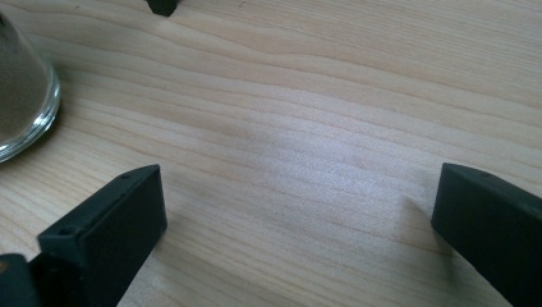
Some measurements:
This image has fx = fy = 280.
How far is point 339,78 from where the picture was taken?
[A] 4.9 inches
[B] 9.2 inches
A
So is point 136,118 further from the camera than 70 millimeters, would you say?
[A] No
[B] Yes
B
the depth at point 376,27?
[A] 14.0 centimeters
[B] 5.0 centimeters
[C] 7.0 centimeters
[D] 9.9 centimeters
A
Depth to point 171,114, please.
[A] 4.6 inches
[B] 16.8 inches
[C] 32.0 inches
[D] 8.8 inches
A
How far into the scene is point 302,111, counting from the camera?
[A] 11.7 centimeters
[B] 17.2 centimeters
A
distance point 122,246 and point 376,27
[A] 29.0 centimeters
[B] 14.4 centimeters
B
